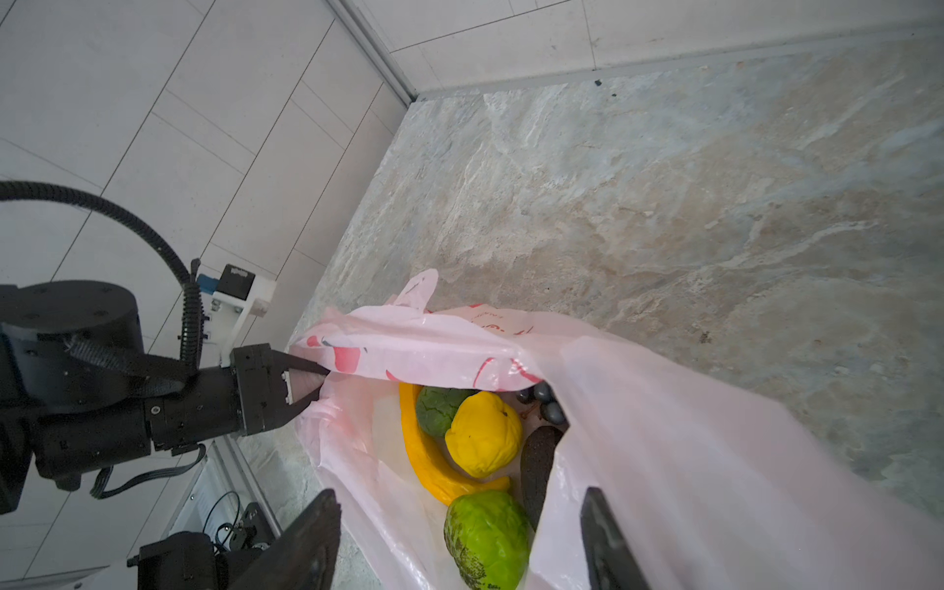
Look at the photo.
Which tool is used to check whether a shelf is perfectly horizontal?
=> A spirit level
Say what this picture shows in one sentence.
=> A robot arm holds the rim of an open plastic bag containing several pieces of produce, on a marble-patterned surface.
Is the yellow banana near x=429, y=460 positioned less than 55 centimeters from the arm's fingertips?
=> Yes.
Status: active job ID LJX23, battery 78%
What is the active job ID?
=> LJX23
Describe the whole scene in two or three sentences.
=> A robot arm on the left is gripping the edge of an open plastic bag with fruit and vegetable items inside. The bag rests on a marble-patterned surface, with pale tiled panels behind it. The fingers of another gripper show at the bottom of the view.
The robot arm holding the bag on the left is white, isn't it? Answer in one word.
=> Black
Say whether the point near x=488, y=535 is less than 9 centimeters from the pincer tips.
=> No.
